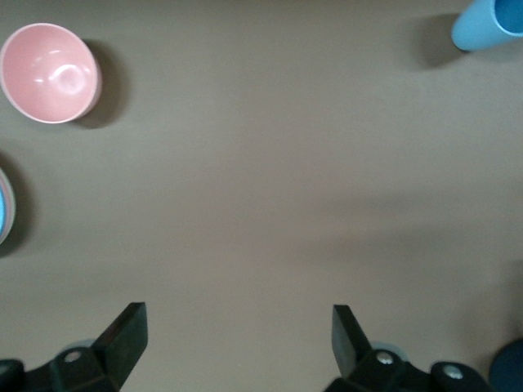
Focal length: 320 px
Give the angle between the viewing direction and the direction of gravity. about 9 degrees
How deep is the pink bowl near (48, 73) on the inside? about 0.04 m
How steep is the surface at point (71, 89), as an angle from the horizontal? about 3 degrees
